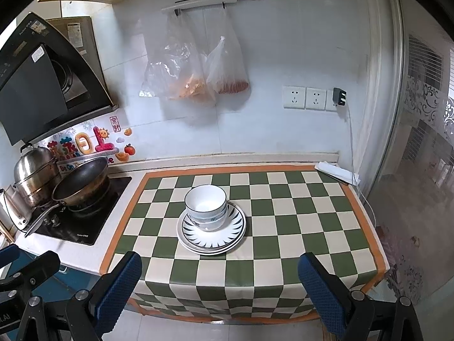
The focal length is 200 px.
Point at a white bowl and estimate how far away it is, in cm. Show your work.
Location: (205, 201)
Edges: (186, 207), (226, 197)
Size in pixels = sqrt((226 - 186)**2 + (207 - 197)**2) = 41 px
Physical size ~ 11.3 cm
Distance = focal length * physical size / size in pixels = 200 * 11.3 / 41 = 55.1 cm
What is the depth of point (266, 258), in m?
0.501
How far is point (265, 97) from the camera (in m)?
0.649
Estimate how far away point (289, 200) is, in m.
0.651
